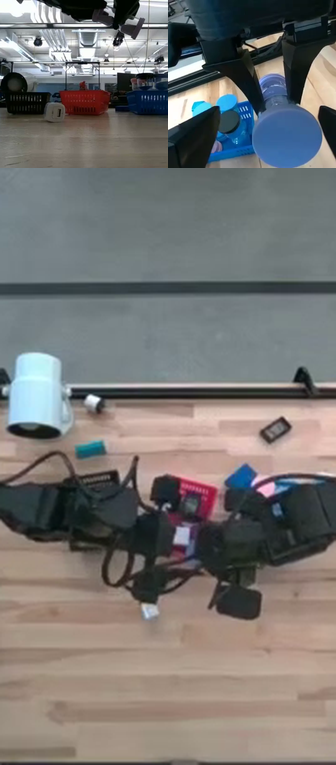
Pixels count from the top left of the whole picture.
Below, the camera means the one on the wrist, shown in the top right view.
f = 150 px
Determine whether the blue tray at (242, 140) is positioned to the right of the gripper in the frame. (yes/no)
No
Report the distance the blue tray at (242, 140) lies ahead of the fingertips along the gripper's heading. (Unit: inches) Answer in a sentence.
The fingertips would draw level with the blue tray at (242, 140) after a forward move of 6.0 inches.
